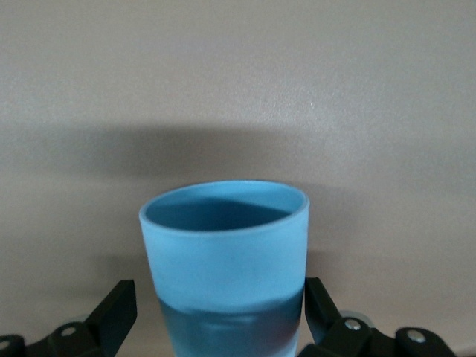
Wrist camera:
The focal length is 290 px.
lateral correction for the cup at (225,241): 0.2 inches right.
